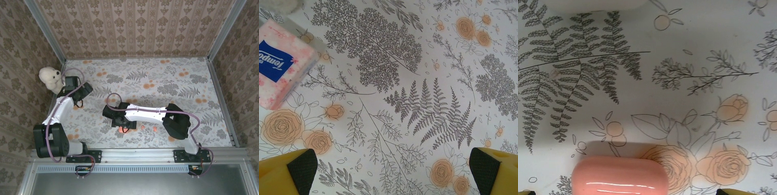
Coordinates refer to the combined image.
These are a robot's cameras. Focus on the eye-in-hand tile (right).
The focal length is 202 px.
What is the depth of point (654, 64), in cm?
11.5
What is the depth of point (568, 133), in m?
0.130
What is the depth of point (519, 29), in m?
0.113
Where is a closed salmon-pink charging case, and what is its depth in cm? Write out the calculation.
Position in the image: (619, 191)
Edges: (572, 187), (667, 194)
Apparent size = √((667 − 572)² + (194 − 187)²) = 95 px
Physical size ≈ 5.7 cm
Distance from the camera = focal length × physical size / apparent size = 202 × 5.7 / 95 = 12.1 cm
